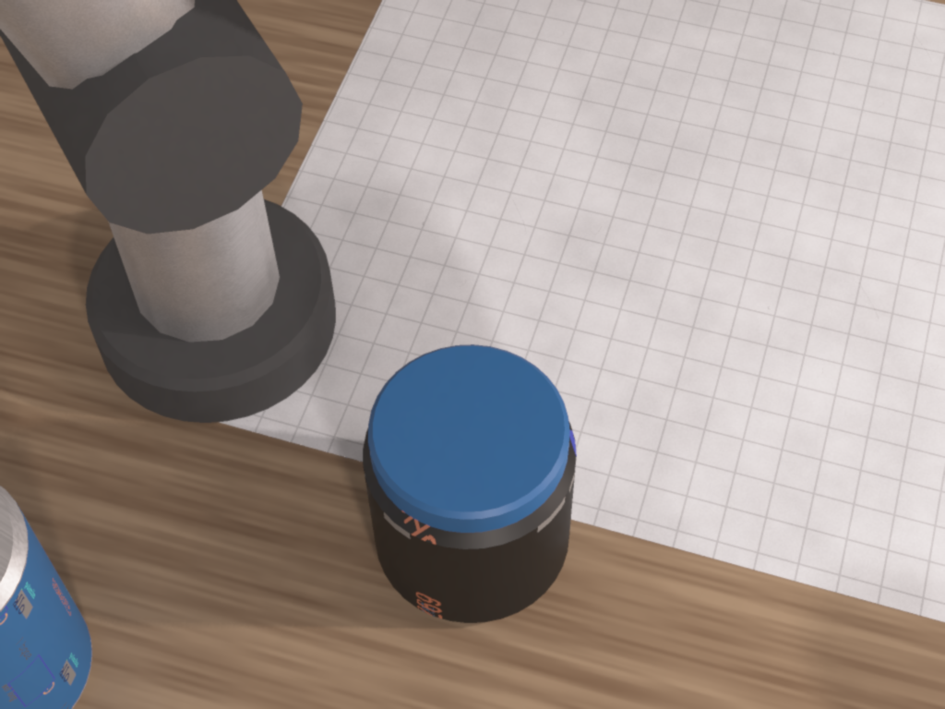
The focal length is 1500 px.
more distant: pixel (520, 106) or pixel (254, 250)	pixel (520, 106)
est. distance pixel (76, 594) to the jar located at (470, 482)	19.5 centimetres
the jar located at (470, 482) distance from lens	55.9 centimetres
pixel (424, 520) distance from lens	56.2 centimetres
distance camera to pixel (876, 696)	61.2 centimetres
which nearer pixel (223, 69) or pixel (76, 594)	pixel (223, 69)
estimated 3D distance, pixel (520, 106) to pixel (876, 696)	35.1 centimetres
